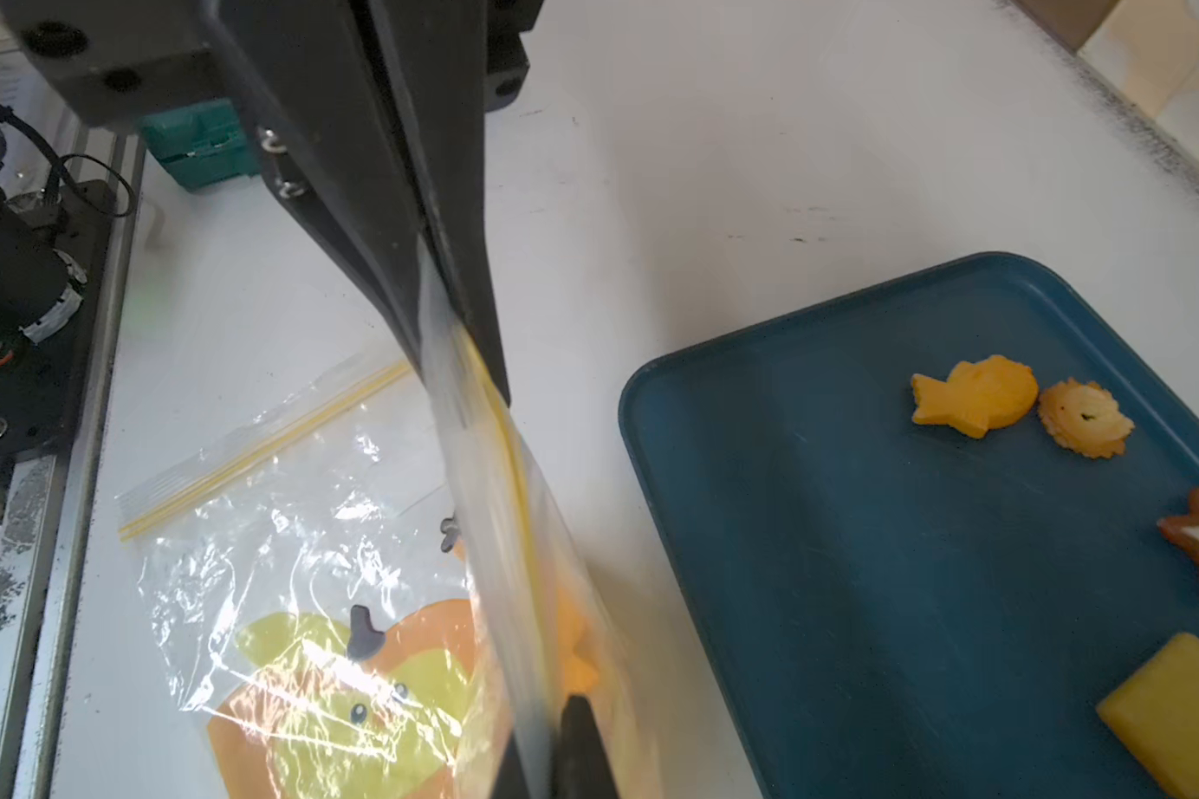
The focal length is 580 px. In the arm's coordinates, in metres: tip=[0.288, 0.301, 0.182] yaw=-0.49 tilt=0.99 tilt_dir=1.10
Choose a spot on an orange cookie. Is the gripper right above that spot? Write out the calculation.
Orange cookie: pixel (1081, 417)
Spot straight below the gripper: (554, 759)
Offset right in the picture: about 0.262 m
Offset up in the picture: about 0.138 m
Picture right, in the arm's axes = (cos(yaw), sin(yaw)) = (cos(-0.49), sin(-0.49)) = (0.882, -0.471)
Picture up, in the arm's axes = (-sin(yaw), cos(yaw)) = (0.471, 0.882)
Move = offset right * picture right + offset up * picture up = 0.262 * (0.882, -0.471) + 0.138 * (0.471, 0.882) = (0.296, -0.002) m
New position = tip + move = (0.288, 0.301) + (0.296, -0.002) = (0.584, 0.299) m
Length of the move = sqrt(0.296^2 + (-0.002)^2) = 0.296 m
Lined up (within 0.02 m)? 0.296 >= 0.02, so no
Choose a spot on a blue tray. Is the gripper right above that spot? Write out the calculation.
Blue tray: pixel (931, 586)
Spot straight below the gripper: (554, 759)
Offset right in the picture: about 0.169 m
Offset up in the picture: about 0.064 m
Picture right, in the arm's axes = (cos(yaw), sin(yaw)) = (cos(-0.49), sin(-0.49)) = (0.882, -0.471)
Picture up, in the arm's axes = (-sin(yaw), cos(yaw)) = (0.471, 0.882)
Move = offset right * picture right + offset up * picture up = 0.169 * (0.882, -0.471) + 0.064 * (0.471, 0.882) = (0.179, -0.023) m
New position = tip + move = (0.288, 0.301) + (0.179, -0.023) = (0.467, 0.278) m
Length of the move = sqrt(0.179^2 + (-0.023)^2) = 0.180 m
Lined up (within 0.02 m)? 0.180 >= 0.02, so no
